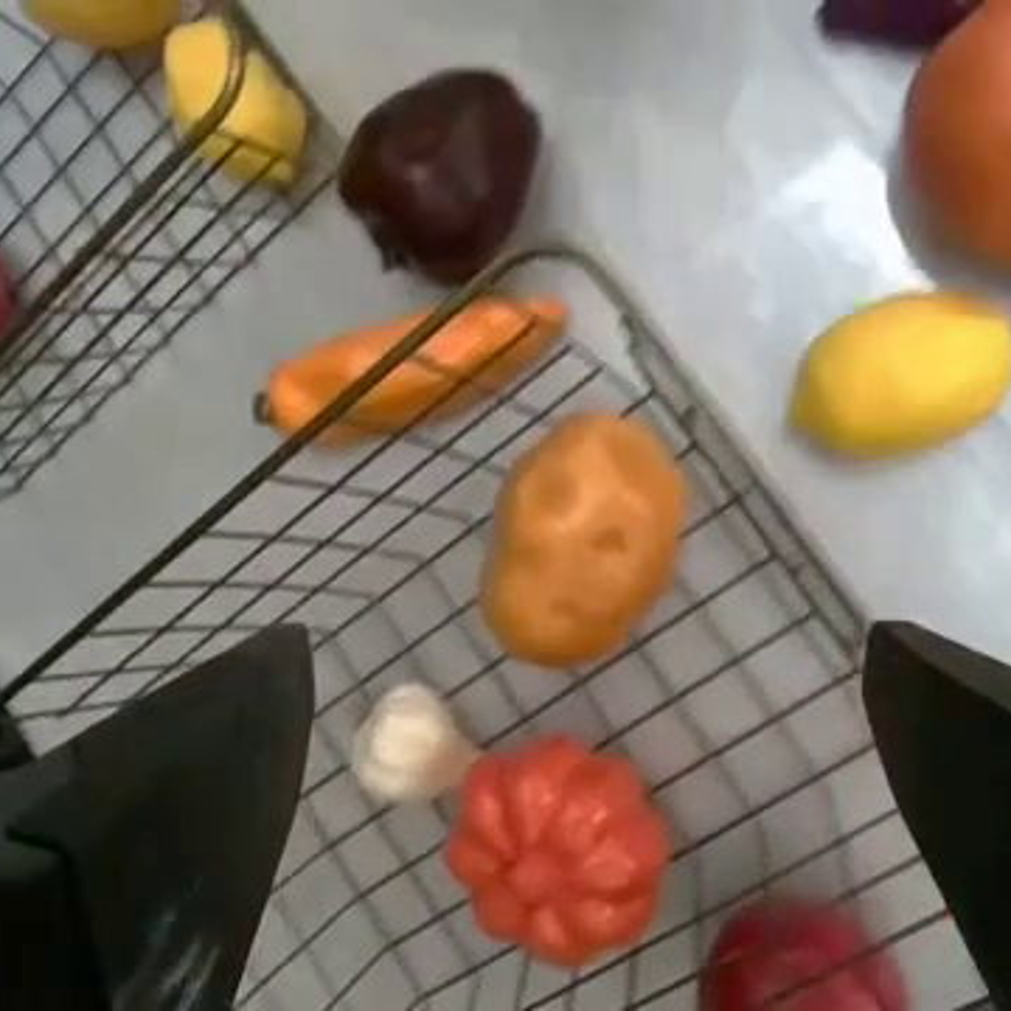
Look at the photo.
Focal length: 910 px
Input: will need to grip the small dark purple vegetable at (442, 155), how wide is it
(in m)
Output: Roughly 0.065 m
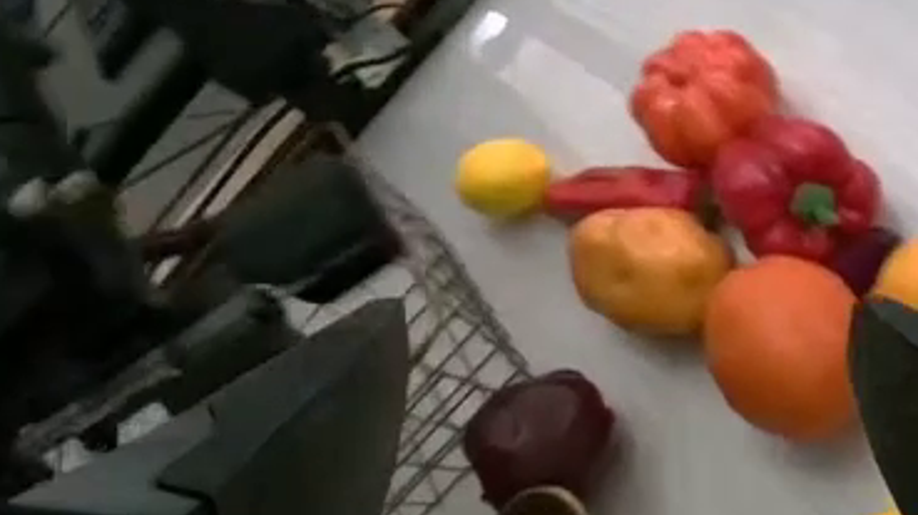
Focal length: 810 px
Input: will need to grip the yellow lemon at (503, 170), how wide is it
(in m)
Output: Roughly 0.063 m
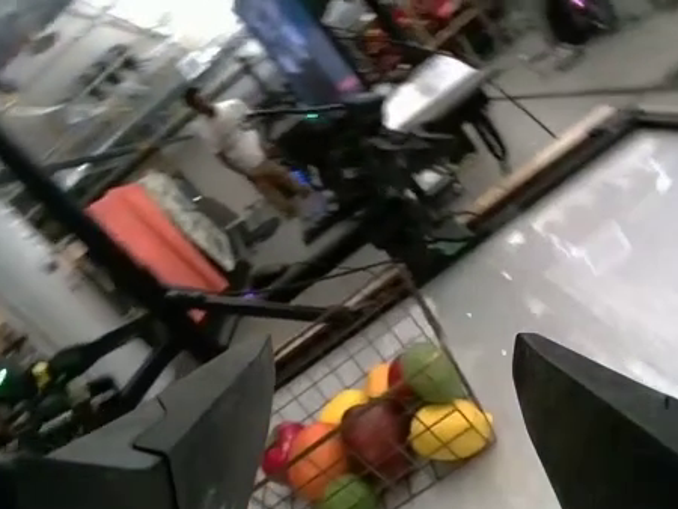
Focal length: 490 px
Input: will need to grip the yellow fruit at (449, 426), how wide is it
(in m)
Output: Roughly 0.047 m
